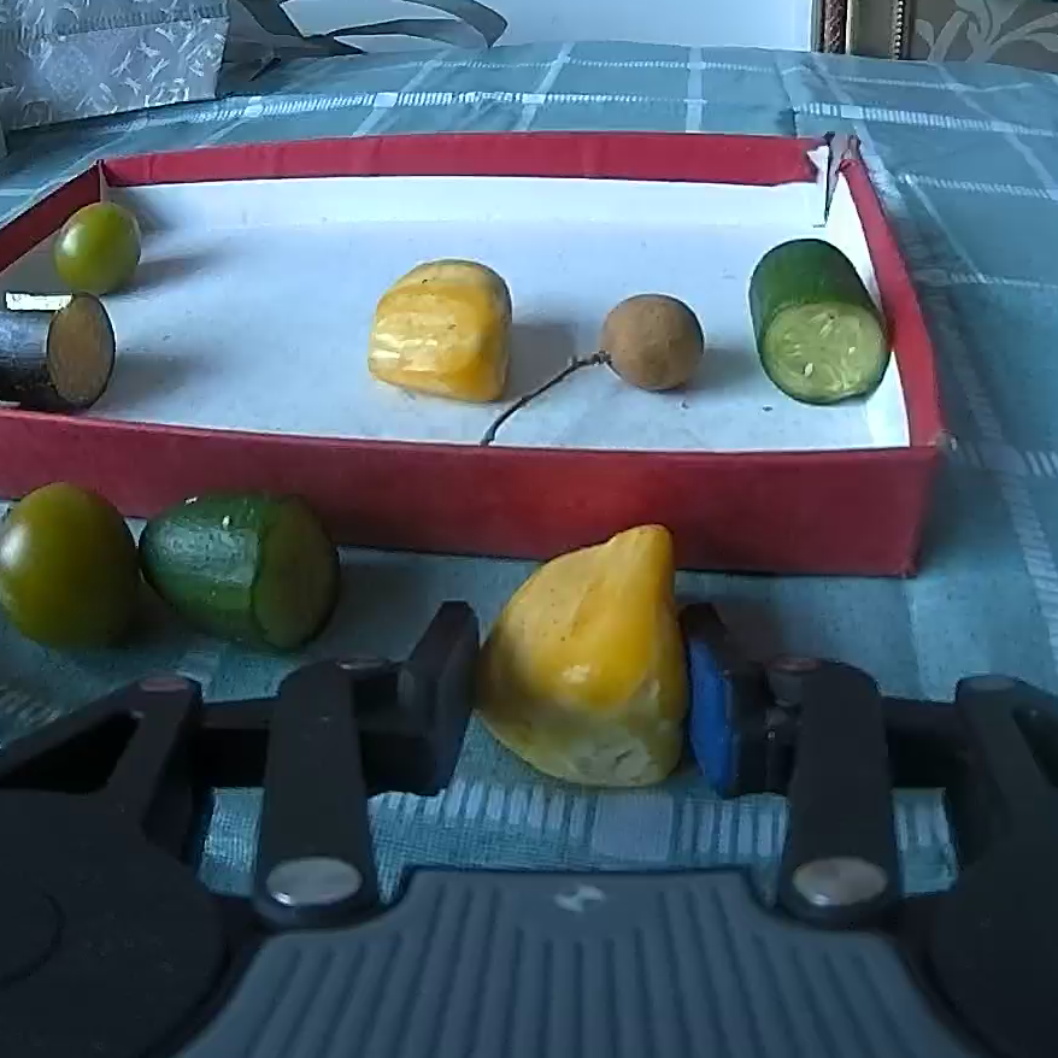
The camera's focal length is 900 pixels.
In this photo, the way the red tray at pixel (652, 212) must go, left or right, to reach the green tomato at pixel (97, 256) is left.
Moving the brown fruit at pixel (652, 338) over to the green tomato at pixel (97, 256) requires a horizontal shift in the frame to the left.
